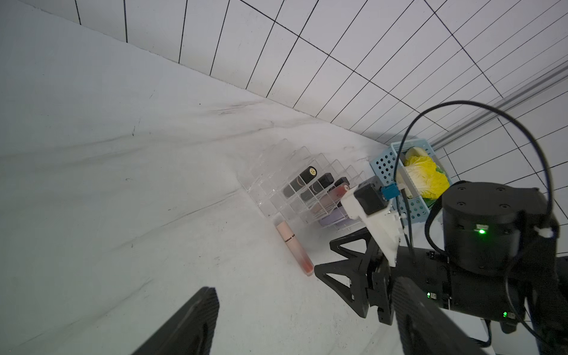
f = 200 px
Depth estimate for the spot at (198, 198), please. 29.2 centimeters.
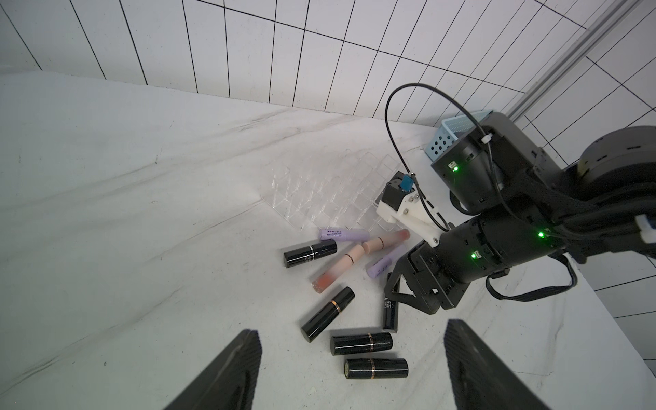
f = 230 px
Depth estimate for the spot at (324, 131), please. 48.5 centimeters.
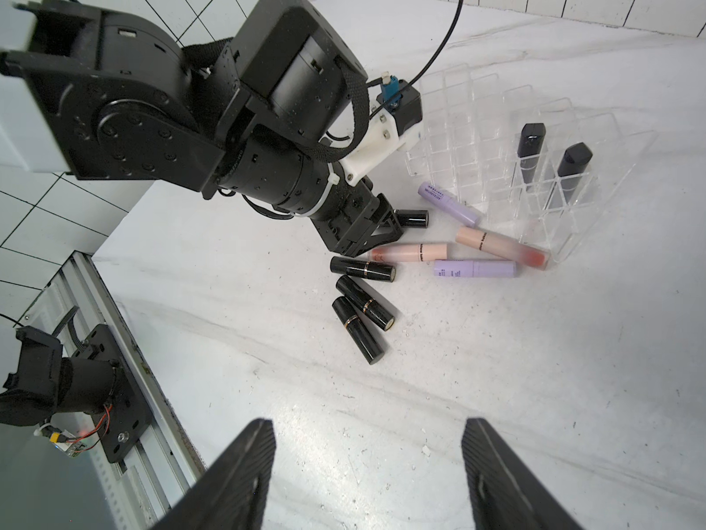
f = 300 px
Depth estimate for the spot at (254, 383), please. 36.8 centimeters.
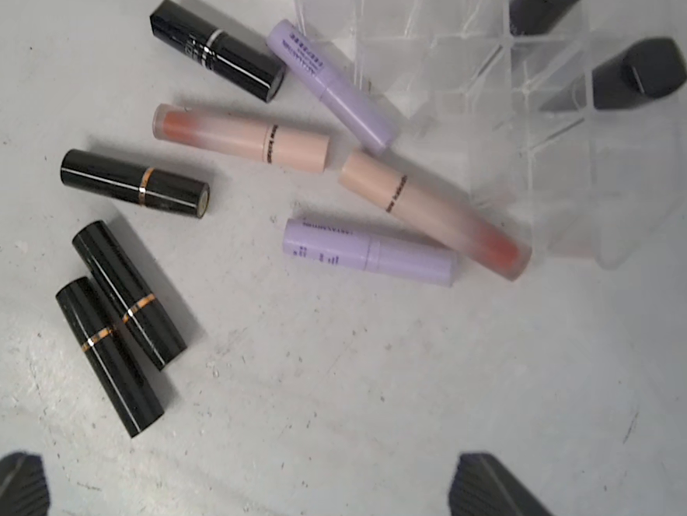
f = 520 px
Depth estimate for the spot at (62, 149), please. 26.9 centimeters.
